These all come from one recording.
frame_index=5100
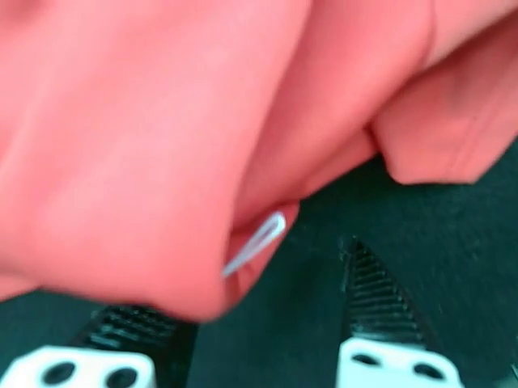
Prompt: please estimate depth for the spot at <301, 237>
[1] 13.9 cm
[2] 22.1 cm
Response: [1] 13.9 cm

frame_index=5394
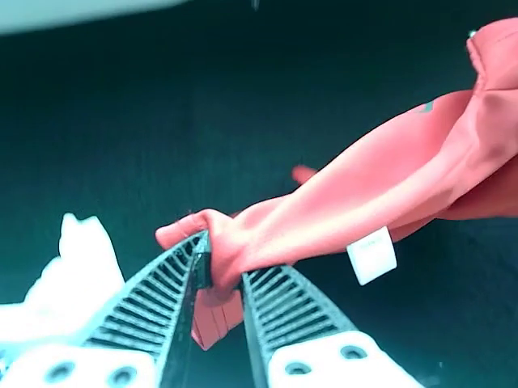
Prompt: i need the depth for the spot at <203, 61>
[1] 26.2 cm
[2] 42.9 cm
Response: [2] 42.9 cm

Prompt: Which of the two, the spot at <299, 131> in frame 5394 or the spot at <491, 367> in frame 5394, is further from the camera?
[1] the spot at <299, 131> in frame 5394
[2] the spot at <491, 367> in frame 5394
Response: [1] the spot at <299, 131> in frame 5394

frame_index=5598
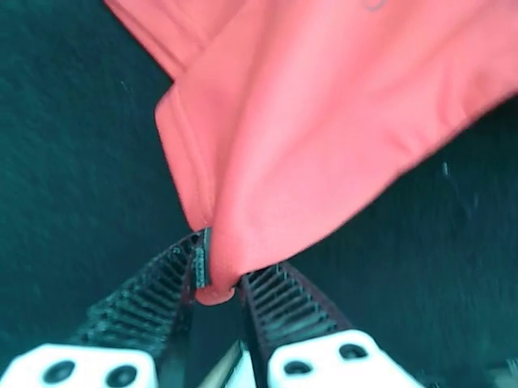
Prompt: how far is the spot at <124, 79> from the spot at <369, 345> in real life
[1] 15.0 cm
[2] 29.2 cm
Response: [1] 15.0 cm

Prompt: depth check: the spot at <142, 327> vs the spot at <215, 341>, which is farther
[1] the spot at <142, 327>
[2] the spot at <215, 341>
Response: [2] the spot at <215, 341>

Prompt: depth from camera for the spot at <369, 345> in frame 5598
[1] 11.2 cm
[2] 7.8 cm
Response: [2] 7.8 cm

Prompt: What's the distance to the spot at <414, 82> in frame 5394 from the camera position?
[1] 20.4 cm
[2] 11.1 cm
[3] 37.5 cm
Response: [3] 37.5 cm

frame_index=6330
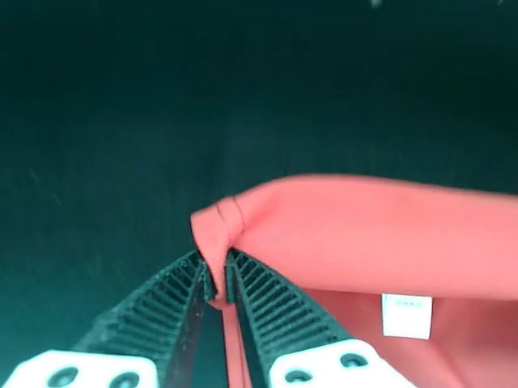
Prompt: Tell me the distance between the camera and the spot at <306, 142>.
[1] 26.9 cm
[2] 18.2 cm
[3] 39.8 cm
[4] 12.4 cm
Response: [2] 18.2 cm

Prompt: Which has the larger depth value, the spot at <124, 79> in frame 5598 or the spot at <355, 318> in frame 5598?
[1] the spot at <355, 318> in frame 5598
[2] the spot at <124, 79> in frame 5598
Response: [1] the spot at <355, 318> in frame 5598

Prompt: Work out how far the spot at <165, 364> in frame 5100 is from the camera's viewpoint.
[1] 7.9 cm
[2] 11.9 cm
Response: [1] 7.9 cm

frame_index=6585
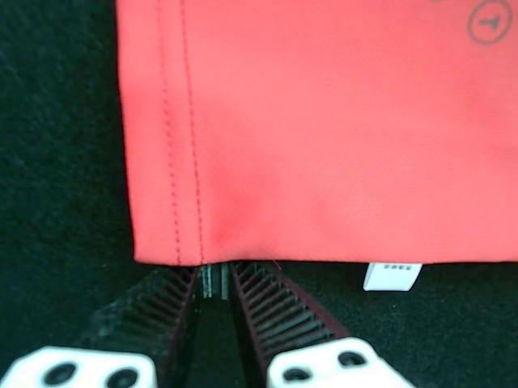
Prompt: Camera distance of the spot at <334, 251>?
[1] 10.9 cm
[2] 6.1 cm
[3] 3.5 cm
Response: [1] 10.9 cm

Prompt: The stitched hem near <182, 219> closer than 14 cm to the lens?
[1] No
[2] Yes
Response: [2] Yes

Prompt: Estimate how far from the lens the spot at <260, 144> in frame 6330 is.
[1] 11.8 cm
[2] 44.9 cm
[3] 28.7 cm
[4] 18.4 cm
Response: [4] 18.4 cm

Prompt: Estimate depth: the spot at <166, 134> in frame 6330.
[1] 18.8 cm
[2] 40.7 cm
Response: [1] 18.8 cm

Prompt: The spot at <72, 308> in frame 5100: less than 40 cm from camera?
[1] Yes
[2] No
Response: [1] Yes

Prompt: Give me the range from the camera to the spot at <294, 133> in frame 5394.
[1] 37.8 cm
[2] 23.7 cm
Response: [1] 37.8 cm

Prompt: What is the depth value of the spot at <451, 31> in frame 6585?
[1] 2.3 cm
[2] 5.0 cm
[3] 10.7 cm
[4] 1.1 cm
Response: [3] 10.7 cm

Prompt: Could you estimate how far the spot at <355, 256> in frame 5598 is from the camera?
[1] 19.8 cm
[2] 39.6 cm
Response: [1] 19.8 cm

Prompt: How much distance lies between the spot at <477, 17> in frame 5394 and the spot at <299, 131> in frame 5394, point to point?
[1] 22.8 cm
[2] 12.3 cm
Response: [1] 22.8 cm

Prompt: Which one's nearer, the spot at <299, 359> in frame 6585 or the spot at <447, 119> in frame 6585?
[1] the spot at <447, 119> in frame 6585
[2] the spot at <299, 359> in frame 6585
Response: [2] the spot at <299, 359> in frame 6585

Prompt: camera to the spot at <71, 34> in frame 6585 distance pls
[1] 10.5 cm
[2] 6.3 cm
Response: [1] 10.5 cm

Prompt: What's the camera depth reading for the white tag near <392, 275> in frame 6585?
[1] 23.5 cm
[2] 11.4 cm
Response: [2] 11.4 cm

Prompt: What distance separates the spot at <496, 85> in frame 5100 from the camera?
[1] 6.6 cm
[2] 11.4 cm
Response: [2] 11.4 cm

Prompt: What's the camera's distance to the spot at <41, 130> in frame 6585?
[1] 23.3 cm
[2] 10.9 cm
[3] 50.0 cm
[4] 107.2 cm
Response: [2] 10.9 cm

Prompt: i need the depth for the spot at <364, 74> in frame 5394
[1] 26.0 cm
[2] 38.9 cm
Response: [2] 38.9 cm

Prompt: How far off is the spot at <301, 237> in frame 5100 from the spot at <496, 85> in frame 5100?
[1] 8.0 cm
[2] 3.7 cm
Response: [1] 8.0 cm

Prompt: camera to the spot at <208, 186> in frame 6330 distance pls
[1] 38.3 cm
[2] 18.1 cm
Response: [2] 18.1 cm

